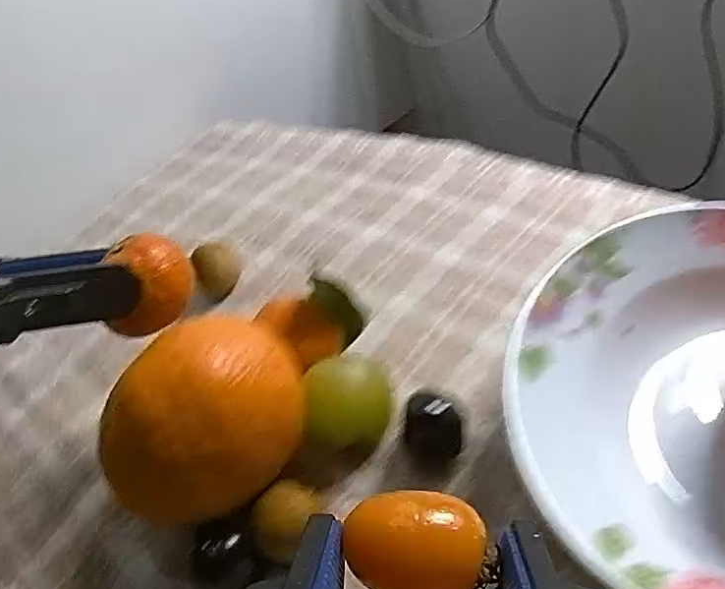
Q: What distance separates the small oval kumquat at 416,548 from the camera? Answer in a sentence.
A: The small oval kumquat at 416,548 lies at roughly 0.106 meters from the camera.
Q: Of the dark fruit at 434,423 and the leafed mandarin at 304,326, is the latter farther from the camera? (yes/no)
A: Yes.
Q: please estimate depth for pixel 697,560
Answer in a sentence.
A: Relative to the camera, pixel 697,560 sits at a depth of 0.131 meters.
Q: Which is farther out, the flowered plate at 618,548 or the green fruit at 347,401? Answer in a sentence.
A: In this photo, of the flowered plate at 618,548 and the green fruit at 347,401, the more distant one is the green fruit.
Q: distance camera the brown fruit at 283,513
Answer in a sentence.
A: The brown fruit at 283,513 lies at roughly 0.175 meters from the camera.
